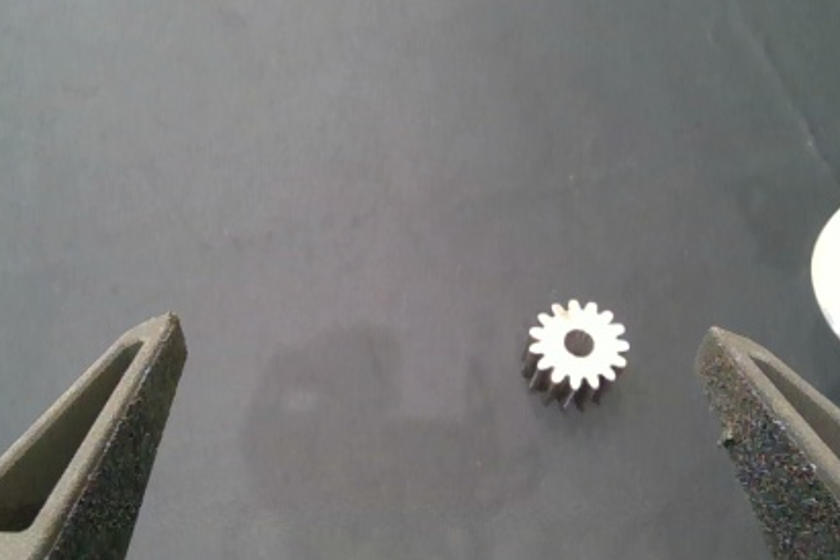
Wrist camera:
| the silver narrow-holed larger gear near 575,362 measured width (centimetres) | 5 |
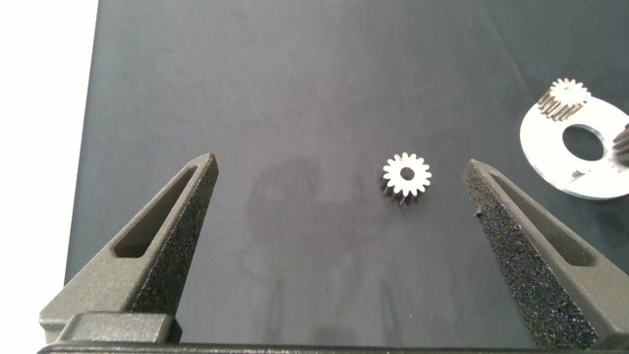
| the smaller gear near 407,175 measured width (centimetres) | 5 |
